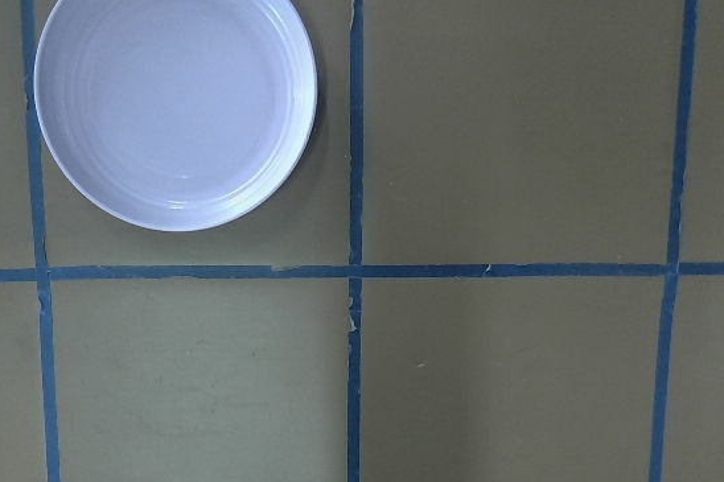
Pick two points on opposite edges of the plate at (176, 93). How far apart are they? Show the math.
Actual span ≈ 19.8 cm
Opposite edges: (37, 109), (315, 109)
Span in pixels = 315 - 37 = 278 px
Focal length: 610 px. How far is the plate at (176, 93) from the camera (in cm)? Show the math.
Distance from the camera = focal length × actual span / span in pixels = 610 × 19.8 / 278 = 43.4 cm
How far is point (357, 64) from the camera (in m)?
0.453
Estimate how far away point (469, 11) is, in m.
0.446
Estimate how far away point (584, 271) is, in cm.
46.9
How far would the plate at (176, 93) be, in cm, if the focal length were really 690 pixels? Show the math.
Distance from the camera = focal length × actual span / span in pixels = 690 × 19.8 / 278 = 49.1 cm
